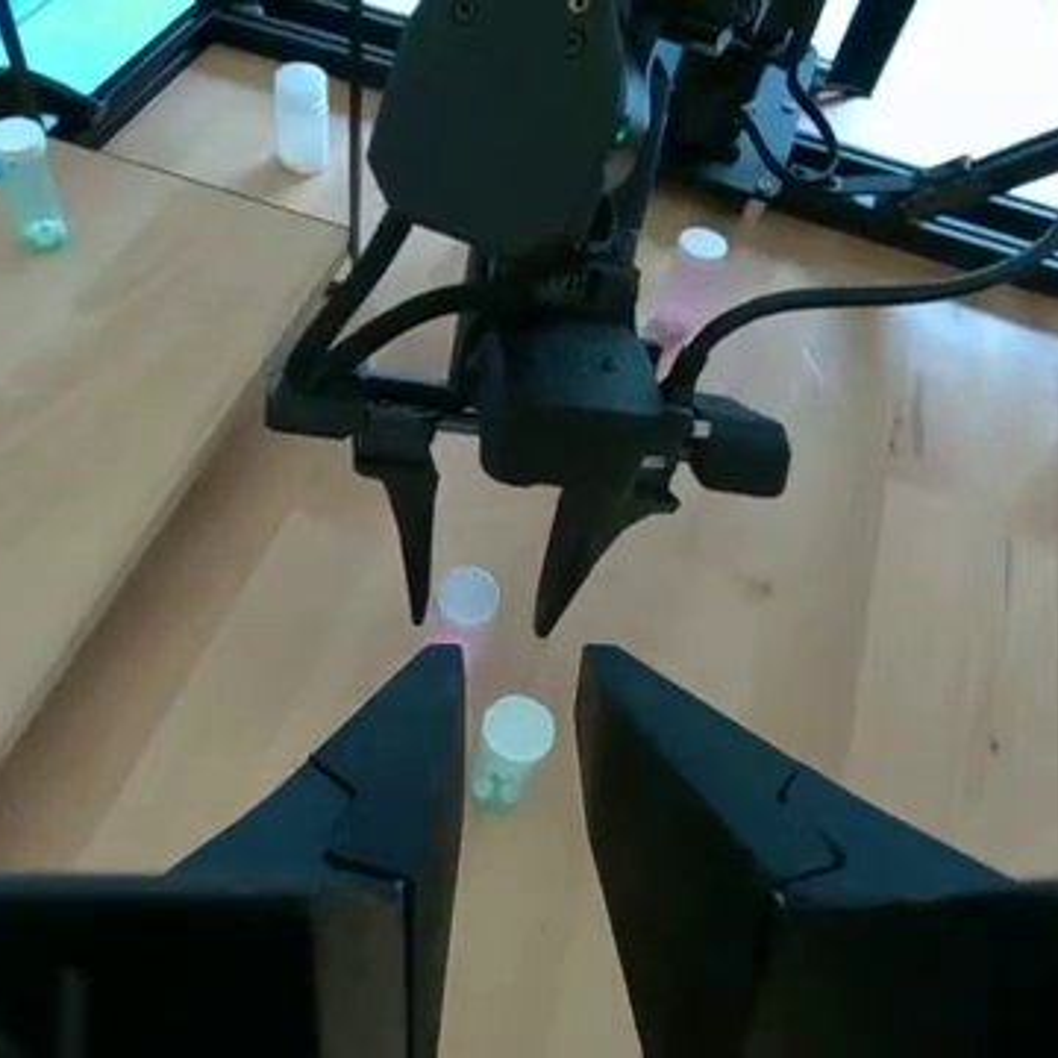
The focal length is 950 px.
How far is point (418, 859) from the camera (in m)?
0.065
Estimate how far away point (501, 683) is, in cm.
43.0
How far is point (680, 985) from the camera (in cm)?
7.3
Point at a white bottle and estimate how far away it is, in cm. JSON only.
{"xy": [301, 113], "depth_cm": 59.8}
